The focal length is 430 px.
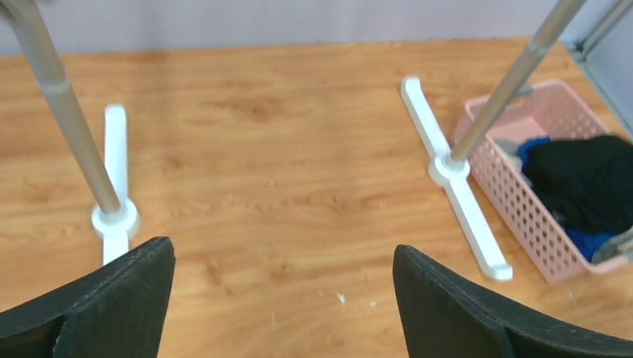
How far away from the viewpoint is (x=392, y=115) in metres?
0.750

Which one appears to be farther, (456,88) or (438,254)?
(456,88)

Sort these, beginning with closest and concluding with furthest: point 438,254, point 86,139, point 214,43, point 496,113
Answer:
point 86,139 → point 496,113 → point 438,254 → point 214,43

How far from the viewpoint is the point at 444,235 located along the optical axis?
0.640m

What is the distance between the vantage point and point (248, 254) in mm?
563

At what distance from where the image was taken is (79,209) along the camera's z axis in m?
0.549

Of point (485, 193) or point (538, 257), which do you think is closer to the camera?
point (538, 257)

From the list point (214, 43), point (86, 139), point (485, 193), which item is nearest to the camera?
point (86, 139)

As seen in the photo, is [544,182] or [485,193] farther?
[485,193]

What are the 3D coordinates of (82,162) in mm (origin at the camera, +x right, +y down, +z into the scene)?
(-235, -17, 416)

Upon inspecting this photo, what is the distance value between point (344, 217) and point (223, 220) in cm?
17.2

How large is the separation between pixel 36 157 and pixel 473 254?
0.635 m

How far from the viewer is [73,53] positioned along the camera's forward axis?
0.691 metres

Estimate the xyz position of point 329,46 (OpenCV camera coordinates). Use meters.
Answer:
(0.022, -0.245, 0.816)

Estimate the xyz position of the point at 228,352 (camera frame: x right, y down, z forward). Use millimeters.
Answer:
(-104, 204, 492)

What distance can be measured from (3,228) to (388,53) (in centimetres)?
68.9

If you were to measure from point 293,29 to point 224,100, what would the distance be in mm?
192

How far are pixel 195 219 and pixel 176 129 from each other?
0.518ft

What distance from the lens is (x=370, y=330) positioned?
21.30 inches

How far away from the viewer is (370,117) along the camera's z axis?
2.422 ft

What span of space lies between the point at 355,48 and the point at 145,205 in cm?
48.5

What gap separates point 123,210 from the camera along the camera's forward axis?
1.712 ft

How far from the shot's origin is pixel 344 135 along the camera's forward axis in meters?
0.705
